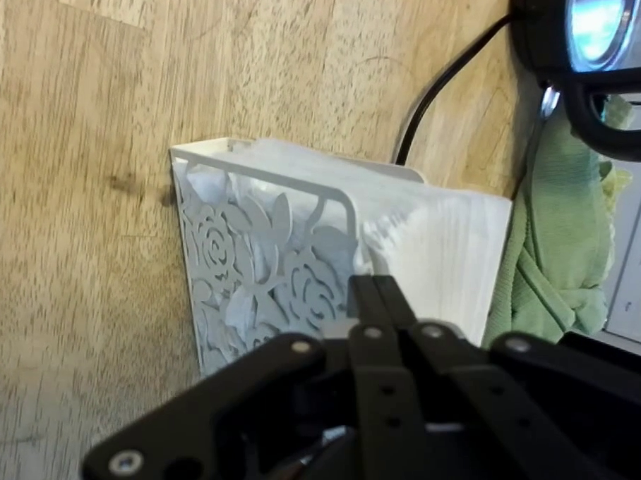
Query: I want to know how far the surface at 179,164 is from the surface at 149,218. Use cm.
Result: 3.7
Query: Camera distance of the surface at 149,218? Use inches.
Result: 11.2
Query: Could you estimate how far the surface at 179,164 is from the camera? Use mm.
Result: 275
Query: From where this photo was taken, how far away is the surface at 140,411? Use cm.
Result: 31.3
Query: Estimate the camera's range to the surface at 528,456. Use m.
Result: 0.081
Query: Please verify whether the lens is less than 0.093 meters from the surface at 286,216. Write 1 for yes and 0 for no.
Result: 0
